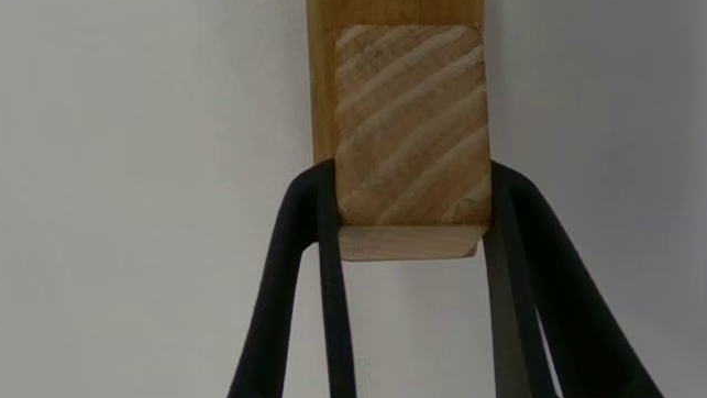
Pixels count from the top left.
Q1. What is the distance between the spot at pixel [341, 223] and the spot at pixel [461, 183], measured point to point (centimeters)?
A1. ~1.8 centimeters

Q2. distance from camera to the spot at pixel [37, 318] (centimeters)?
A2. Somewhere near 22.0 centimeters.

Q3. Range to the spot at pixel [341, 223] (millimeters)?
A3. I'd estimate 104 millimeters.

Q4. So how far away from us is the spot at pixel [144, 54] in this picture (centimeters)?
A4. 18.1 centimeters or so.

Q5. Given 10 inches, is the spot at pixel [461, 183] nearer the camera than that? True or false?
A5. true

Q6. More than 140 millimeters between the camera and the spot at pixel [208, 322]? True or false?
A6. true

